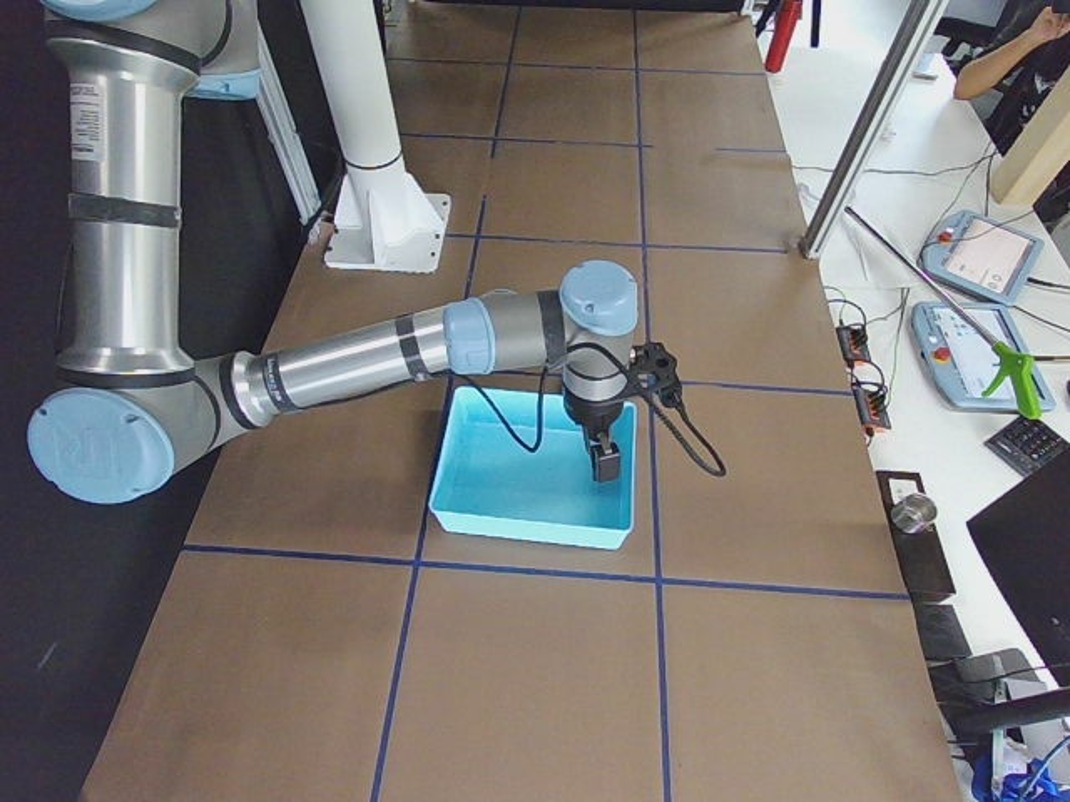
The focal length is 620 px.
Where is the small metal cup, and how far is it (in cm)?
(915, 512), 108.9 cm
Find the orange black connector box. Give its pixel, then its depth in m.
(853, 340), 1.383 m
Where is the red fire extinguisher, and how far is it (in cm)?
(786, 24), 199.4 cm
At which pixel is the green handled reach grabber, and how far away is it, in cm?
(1020, 365), 123.3 cm
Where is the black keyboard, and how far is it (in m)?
(1027, 443), 1.262 m
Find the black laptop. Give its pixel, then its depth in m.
(1024, 535), 0.896 m
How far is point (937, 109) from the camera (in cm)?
200.1
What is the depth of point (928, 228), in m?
1.650
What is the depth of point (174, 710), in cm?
89.8
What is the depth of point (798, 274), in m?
1.408
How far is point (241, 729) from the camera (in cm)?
88.4
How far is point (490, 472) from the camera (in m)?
1.114
